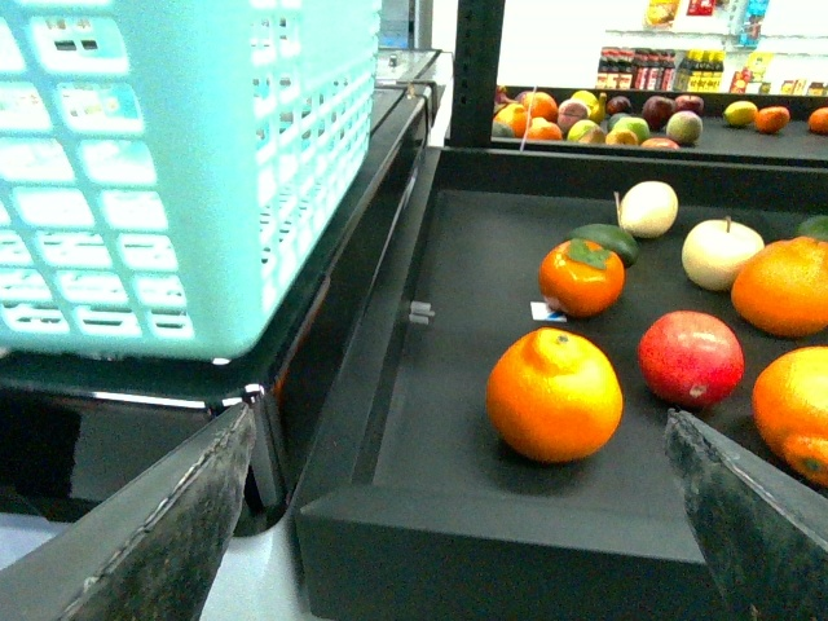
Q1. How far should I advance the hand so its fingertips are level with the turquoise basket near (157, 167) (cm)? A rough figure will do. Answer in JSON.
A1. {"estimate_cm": 7}

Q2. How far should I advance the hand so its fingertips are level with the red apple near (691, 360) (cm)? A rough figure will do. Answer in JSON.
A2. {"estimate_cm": 25}

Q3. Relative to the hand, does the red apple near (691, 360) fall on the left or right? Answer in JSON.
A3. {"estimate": "right"}

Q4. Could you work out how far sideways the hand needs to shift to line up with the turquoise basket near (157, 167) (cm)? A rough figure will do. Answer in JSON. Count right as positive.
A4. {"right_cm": -8}

